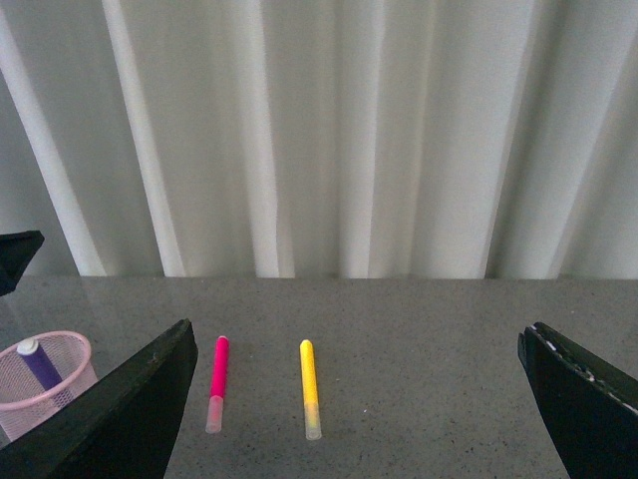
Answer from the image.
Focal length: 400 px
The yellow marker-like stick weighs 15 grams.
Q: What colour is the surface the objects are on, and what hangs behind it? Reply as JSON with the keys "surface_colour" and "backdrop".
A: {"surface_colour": "dark grey", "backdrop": "pale curtain"}
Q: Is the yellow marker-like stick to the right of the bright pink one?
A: Yes, the yellow stick is to the right of the bright pink one.
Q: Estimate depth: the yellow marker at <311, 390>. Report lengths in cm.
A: 43.4 cm.
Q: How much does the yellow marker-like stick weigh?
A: It weighs 15 grams.
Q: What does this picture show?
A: A pink and a yellow marker-like stick lie on a dark grey surface in front of a pale curtain, with a pink mesh container holding a dark blue stick at the left and black gripper parts at the edges.
